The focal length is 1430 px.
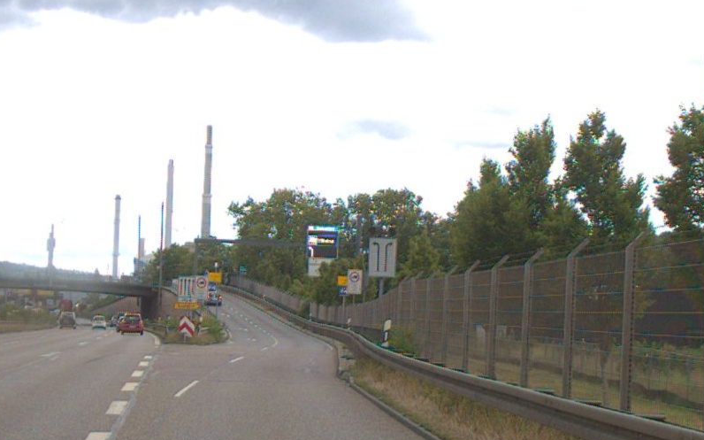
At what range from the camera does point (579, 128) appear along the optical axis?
90.4 ft

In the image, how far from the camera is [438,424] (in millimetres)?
18100

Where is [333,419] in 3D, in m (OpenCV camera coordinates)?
(-0.26, 2.68, 20.13)

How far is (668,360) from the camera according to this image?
13.6m

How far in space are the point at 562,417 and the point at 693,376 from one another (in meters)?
1.43

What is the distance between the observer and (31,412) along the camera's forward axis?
20700 millimetres

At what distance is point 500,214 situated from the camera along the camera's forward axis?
35.1 meters

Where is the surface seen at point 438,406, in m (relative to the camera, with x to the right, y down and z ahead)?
(1.26, 2.60, 20.92)

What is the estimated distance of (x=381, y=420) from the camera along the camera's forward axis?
20316mm

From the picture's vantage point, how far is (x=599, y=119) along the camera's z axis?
27552 millimetres

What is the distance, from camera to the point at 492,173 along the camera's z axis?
43306mm

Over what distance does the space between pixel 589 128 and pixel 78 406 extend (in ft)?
36.8

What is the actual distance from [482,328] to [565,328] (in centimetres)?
604

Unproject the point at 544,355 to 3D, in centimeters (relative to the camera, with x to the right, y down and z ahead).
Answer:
(249, 168, 1880)

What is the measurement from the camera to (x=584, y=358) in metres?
16.8
